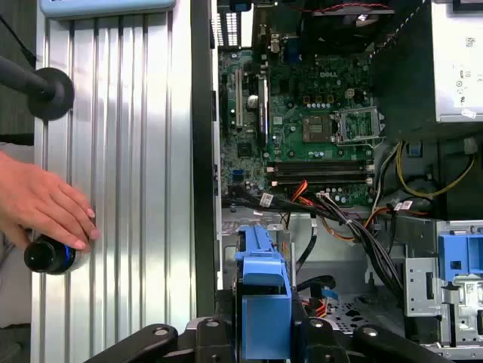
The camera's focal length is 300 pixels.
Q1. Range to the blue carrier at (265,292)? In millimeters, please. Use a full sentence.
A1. The blue carrier at (265,292) is at a depth of 130 mm.

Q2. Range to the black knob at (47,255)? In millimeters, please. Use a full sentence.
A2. The black knob at (47,255) is at a depth of 421 mm.

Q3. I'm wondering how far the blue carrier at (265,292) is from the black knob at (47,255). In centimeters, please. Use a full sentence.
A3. Taking depth into account, the black knob at (47,255) and the blue carrier at (265,292) are 41.0 cm apart.

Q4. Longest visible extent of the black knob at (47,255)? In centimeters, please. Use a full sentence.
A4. The longest visible dimension of the black knob at (47,255) is 6.5 cm.

